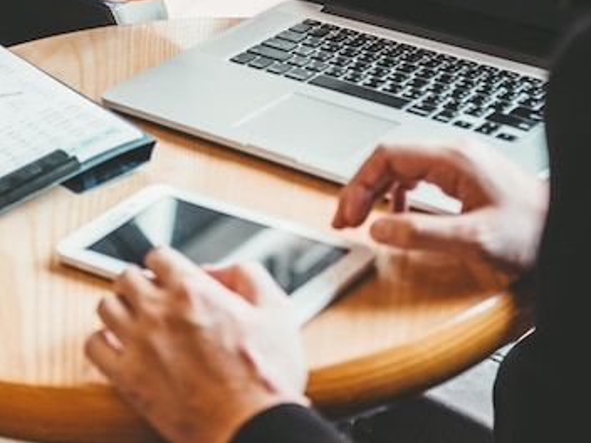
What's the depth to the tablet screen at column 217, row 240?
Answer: 1.31 m
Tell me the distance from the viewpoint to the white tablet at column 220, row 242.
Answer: 1.31 m
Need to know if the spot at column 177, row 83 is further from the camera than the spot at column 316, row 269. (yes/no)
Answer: Yes
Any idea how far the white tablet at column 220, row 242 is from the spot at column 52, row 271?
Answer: 0.12 m
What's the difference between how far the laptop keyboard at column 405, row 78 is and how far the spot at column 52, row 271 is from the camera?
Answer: 0.22 m
